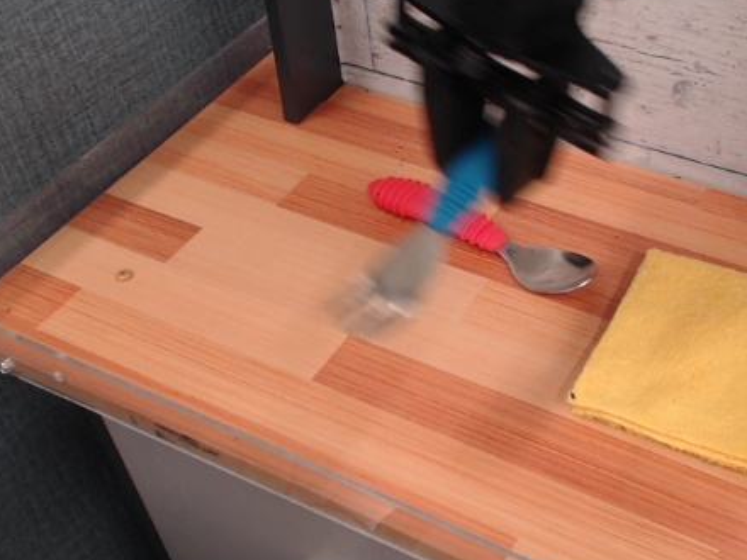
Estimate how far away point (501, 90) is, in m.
0.38
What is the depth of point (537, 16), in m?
0.36
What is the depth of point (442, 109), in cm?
39.0
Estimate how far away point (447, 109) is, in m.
0.39
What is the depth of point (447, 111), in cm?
39.2
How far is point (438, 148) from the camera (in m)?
0.41
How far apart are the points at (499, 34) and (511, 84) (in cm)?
2.4
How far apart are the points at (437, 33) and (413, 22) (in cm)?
2.1
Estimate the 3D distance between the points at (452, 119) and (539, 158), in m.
0.04
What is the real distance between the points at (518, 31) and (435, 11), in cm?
3.8
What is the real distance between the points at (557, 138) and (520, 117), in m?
0.03
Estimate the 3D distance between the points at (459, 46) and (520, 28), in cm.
4.0
